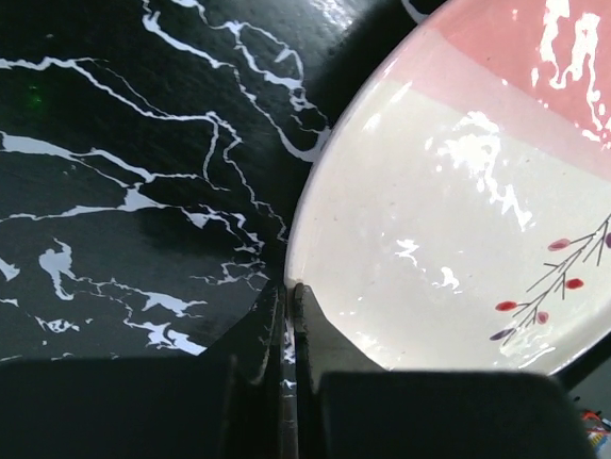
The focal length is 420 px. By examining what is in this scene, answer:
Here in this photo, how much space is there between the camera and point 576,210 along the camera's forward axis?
0.178 meters

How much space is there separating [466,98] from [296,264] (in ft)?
0.263

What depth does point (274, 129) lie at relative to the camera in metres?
0.132

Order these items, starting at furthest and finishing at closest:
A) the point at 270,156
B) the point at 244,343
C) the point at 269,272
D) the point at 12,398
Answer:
the point at 269,272 > the point at 270,156 > the point at 244,343 > the point at 12,398

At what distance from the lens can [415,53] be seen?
126 mm

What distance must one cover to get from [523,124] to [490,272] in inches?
2.53

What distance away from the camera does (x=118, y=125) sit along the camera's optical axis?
118 mm

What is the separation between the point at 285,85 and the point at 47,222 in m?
0.084

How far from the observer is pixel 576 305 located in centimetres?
21.4

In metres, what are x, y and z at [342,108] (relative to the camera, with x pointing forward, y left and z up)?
(0.135, -0.012, 0.039)

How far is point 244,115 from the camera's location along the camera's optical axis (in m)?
0.127

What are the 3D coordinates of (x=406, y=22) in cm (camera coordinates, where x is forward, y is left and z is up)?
(12.8, -3.1, 6.3)

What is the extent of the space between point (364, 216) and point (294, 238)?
0.029m

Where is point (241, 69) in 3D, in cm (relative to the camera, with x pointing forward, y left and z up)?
(12.1, 1.9, 4.6)

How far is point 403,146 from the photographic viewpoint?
14.2 centimetres

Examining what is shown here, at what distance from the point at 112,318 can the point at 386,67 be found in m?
0.126

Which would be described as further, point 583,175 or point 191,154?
point 583,175

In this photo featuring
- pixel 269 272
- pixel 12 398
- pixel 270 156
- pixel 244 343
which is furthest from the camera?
pixel 269 272

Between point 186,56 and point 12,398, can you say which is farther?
point 186,56

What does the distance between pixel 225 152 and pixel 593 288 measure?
197 mm

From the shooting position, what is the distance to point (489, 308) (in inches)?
7.62

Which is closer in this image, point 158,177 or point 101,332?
point 158,177

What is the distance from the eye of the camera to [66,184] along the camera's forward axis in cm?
12.2
